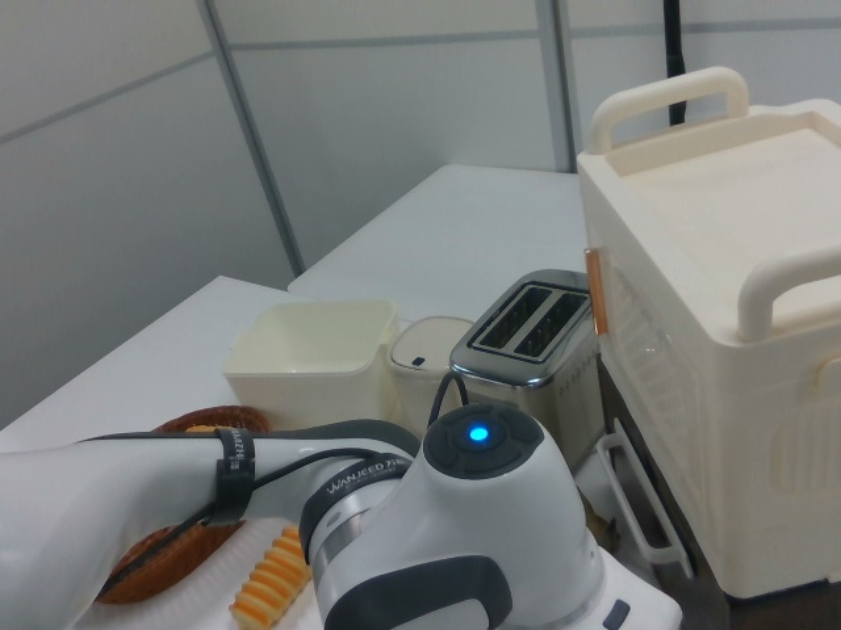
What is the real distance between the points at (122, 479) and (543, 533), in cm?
24.3
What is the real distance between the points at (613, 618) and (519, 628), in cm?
5.9
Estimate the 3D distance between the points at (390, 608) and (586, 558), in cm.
13.5
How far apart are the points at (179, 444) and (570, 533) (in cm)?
25.0
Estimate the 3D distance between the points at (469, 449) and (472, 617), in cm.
9.8
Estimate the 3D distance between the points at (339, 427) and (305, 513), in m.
0.065
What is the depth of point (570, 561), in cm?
48.5
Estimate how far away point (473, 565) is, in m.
0.459
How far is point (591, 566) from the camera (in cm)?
51.0
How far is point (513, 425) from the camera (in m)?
0.471
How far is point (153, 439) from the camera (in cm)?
50.6
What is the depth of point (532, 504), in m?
0.453
